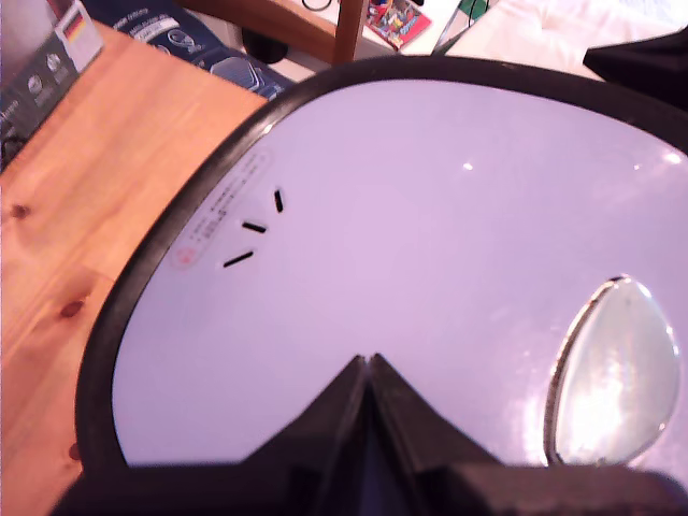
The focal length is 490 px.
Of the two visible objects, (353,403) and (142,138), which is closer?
(353,403)

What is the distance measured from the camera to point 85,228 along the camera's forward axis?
408 mm

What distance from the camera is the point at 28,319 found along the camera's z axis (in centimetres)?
37.5

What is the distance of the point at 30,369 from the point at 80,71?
0.906ft

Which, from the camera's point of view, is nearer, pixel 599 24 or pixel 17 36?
pixel 17 36

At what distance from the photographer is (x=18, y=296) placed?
0.38 metres

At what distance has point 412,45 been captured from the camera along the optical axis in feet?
3.19

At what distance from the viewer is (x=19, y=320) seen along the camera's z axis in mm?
374

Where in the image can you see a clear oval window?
(613, 372)

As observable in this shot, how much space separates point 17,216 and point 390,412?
423 mm

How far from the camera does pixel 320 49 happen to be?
2.235 ft

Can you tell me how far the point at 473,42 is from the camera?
0.89 m

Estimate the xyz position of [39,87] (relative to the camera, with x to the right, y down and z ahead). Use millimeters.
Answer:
(-265, -145, 420)

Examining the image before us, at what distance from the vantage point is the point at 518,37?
35.64 inches

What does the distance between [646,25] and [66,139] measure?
1.02m

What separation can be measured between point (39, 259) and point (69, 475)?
6.65 inches

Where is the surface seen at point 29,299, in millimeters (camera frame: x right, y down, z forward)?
(-248, 34, 381)

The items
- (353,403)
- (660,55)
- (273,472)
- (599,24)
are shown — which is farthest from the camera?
(599,24)
